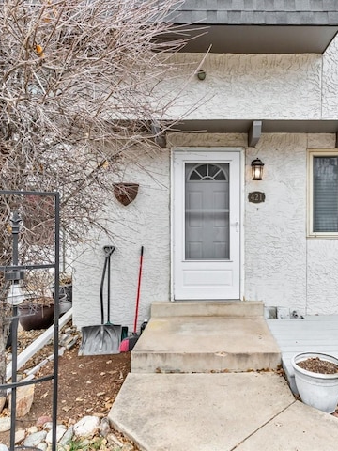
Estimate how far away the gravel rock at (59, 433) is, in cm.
271.7
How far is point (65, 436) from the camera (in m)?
2.637
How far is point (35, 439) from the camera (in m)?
2.656
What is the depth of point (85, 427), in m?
2.744
